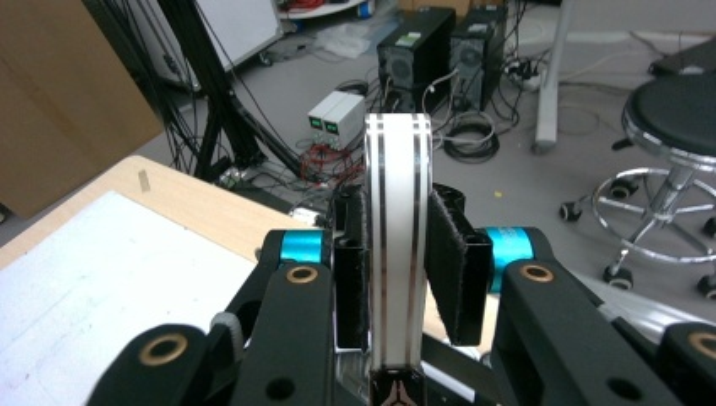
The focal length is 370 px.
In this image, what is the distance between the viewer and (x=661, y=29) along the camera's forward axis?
1.725m

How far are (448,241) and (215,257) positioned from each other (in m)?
0.407

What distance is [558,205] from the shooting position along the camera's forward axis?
119.7 cm

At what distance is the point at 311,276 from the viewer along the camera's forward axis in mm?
68

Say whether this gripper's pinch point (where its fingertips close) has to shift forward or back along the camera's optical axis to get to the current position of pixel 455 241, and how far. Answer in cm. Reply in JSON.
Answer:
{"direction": "back", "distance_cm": 3.4}

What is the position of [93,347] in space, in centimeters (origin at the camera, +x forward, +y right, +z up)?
(37.9, -27.5, -15.1)

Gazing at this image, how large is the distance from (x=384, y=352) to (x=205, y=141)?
1394 mm

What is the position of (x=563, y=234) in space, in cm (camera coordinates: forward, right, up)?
(112.2, 63.1, -9.8)

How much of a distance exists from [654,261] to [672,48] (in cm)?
128.3

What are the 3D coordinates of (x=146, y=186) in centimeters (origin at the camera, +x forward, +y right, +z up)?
(58.5, -33.9, 2.5)

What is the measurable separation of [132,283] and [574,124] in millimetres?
1579

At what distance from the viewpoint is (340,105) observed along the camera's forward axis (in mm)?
1523

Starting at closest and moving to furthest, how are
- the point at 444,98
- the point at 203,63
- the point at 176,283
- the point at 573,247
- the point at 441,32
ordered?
the point at 176,283
the point at 573,247
the point at 203,63
the point at 441,32
the point at 444,98

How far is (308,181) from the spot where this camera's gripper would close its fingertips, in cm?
132.8

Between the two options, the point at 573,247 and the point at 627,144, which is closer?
the point at 627,144

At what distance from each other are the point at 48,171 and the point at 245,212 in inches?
61.49

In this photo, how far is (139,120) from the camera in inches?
70.38

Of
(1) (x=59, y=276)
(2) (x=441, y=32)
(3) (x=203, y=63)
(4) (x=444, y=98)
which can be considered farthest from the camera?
(4) (x=444, y=98)

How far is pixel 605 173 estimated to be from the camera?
125.5cm

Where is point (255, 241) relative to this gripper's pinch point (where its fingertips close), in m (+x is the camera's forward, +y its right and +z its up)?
(0.354, -0.138, -0.042)

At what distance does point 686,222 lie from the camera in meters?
1.052

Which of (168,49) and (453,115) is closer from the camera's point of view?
(453,115)

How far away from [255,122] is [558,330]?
1445 millimetres

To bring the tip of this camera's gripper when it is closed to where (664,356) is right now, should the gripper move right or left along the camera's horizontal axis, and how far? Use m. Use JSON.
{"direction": "right", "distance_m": 0.037}

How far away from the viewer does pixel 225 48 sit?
6.525 feet

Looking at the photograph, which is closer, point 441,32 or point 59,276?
point 59,276

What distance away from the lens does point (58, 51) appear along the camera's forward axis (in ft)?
4.747
